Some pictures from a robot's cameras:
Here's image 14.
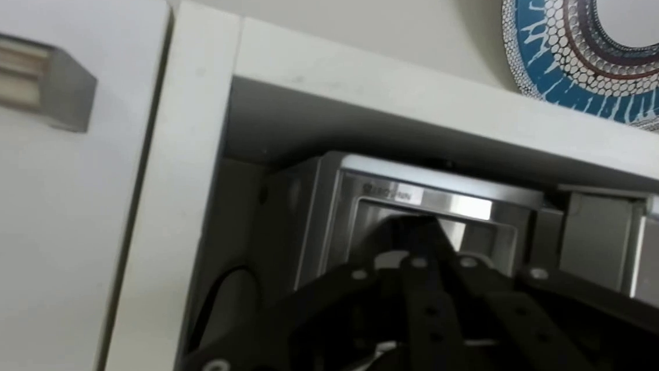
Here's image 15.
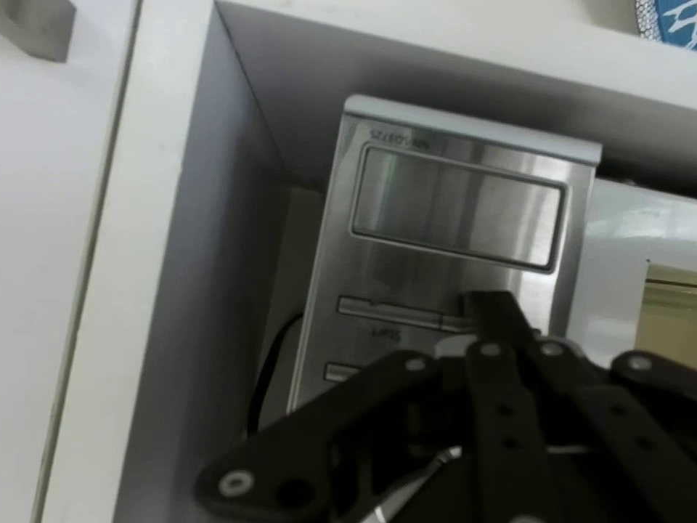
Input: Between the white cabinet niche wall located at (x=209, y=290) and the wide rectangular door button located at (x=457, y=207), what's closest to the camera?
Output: wide rectangular door button
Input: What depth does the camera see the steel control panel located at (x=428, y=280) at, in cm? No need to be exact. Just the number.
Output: 17
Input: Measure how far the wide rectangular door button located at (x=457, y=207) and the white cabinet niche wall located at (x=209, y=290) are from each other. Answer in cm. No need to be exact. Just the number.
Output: 12
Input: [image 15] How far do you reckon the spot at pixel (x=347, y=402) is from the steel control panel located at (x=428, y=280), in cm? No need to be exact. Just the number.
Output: 7
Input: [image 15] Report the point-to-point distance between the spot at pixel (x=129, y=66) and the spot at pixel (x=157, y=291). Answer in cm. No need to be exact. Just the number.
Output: 7
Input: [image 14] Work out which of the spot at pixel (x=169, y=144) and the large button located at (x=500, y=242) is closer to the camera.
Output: spot at pixel (x=169, y=144)
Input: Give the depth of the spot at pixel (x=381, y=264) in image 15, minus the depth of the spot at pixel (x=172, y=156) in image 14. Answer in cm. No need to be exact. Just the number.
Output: 4
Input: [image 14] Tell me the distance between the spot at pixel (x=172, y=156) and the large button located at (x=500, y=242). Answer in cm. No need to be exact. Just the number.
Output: 12
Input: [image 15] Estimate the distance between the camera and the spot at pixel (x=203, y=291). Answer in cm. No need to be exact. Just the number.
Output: 22
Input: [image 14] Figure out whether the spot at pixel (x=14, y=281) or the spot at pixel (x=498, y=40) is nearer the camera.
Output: spot at pixel (x=14, y=281)
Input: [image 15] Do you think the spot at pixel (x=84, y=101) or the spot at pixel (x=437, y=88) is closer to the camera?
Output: spot at pixel (x=84, y=101)
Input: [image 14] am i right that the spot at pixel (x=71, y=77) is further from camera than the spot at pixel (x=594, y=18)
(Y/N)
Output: N
